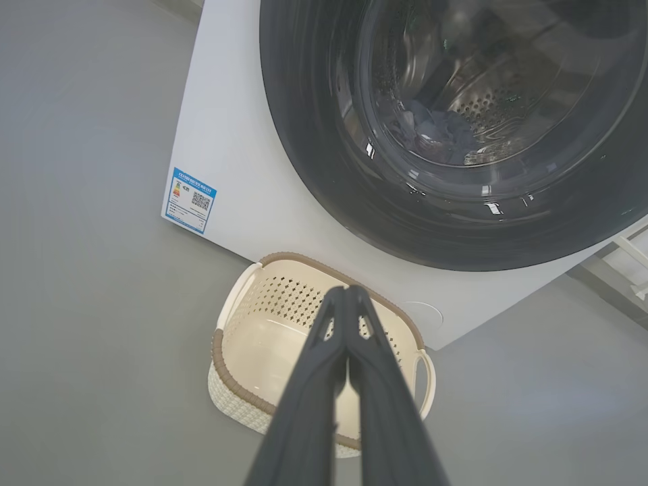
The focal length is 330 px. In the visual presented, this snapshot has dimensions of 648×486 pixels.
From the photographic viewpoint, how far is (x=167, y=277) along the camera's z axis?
20.86 inches

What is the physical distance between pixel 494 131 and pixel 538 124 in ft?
0.17

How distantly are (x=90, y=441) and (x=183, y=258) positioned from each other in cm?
27.0

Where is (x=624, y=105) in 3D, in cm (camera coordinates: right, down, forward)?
(30.6, -14.1, 29.7)

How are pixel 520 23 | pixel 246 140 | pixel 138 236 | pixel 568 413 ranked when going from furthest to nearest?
pixel 568 413, pixel 138 236, pixel 246 140, pixel 520 23

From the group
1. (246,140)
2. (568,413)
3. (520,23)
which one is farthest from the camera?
(568,413)

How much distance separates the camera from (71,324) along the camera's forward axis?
43.2 cm

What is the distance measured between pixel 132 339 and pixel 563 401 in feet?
3.17

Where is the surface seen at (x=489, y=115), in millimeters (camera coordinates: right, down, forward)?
(207, -160, 390)

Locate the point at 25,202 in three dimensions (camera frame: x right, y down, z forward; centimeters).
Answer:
(-42.9, -5.8, 50.0)

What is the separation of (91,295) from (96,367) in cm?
10.1

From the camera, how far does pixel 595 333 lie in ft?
3.66

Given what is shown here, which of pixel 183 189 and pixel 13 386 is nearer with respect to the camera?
pixel 13 386

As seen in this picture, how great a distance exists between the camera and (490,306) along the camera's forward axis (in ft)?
1.75

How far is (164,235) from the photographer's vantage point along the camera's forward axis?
57.2 centimetres

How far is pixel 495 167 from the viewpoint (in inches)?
16.16

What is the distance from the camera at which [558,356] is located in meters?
0.90

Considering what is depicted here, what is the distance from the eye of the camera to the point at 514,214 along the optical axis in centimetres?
38.2

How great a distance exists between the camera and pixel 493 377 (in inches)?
28.22

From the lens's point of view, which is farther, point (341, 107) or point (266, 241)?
point (266, 241)

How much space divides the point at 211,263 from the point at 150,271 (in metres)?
0.09

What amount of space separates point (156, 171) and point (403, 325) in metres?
0.53

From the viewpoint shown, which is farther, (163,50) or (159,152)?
(163,50)
